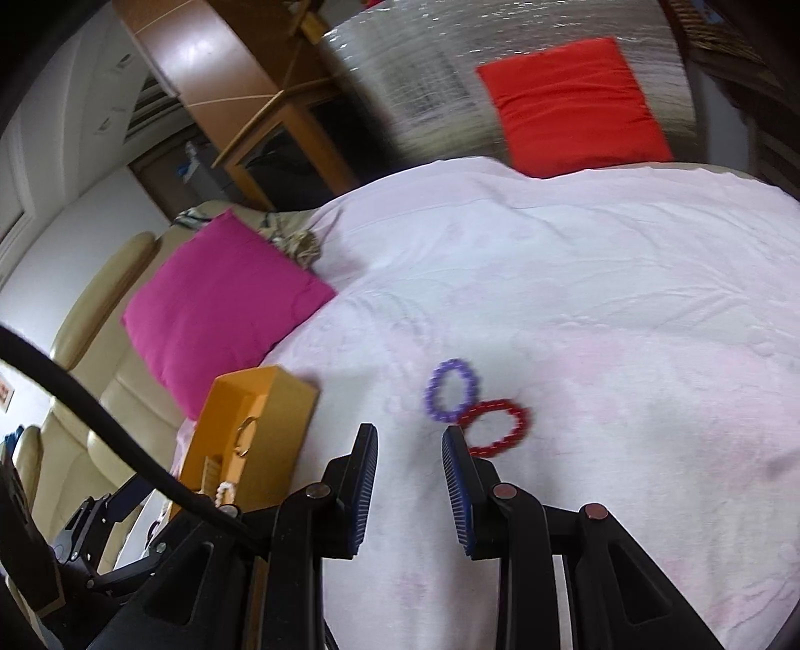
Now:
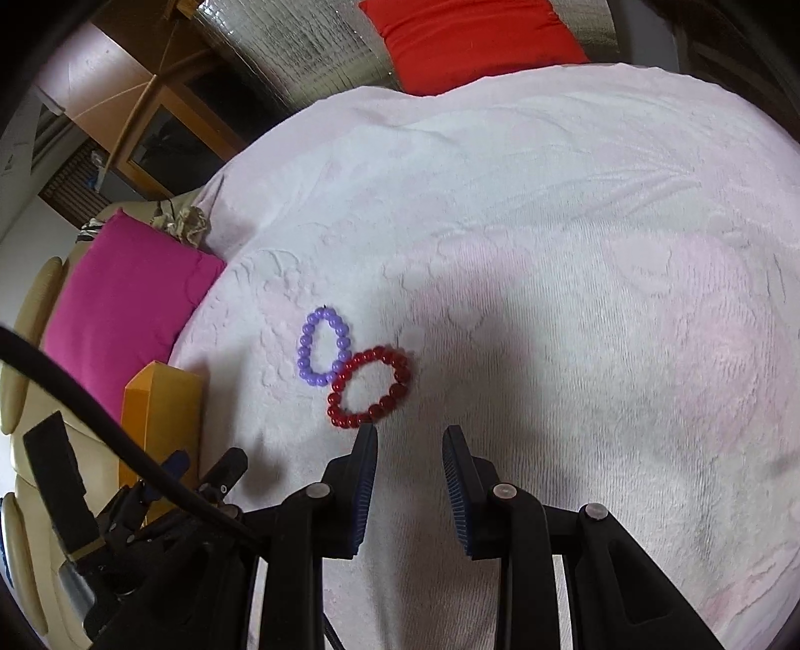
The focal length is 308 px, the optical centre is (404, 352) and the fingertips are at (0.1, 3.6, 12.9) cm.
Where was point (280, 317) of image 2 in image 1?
[408, 357]
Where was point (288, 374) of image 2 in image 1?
[412, 406]
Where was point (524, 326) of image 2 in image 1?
[613, 401]
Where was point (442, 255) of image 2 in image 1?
[561, 339]
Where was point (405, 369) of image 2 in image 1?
[523, 419]
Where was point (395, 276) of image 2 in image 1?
[523, 348]
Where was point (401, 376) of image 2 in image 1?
[520, 424]
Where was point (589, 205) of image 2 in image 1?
[666, 316]
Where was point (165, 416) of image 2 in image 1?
[280, 417]
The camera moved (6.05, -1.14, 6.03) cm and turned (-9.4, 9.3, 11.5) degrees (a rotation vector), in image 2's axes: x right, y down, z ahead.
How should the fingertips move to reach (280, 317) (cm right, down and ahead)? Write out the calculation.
Match in image 1: (408, 357)
Lens distortion: too large to triangulate
Estimated depth ≈ 26.3 cm
Right of the camera ≈ -11.3 cm
Down from the camera ≈ -3.2 cm
From the fingertips = (right, down, depth) − fingertips = (-11.3, -3.2, 26.3) − (0.1, 3.6, 12.9) = (-11.4, -6.8, 13.4) cm
Between the fingers? no
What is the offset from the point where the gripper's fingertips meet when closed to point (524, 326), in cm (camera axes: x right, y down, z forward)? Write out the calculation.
Match in image 1: (613, 401)
Lens distortion: too large to triangulate
Estimated depth ≈ 15.2 cm
Right of the camera ≈ 6.3 cm
Down from the camera ≈ -1.4 cm
From the fingertips = (right, down, depth) − fingertips = (6.3, -1.4, 15.2) − (0.1, 3.6, 12.9) = (6.2, -5.0, 2.3) cm
Between the fingers? no
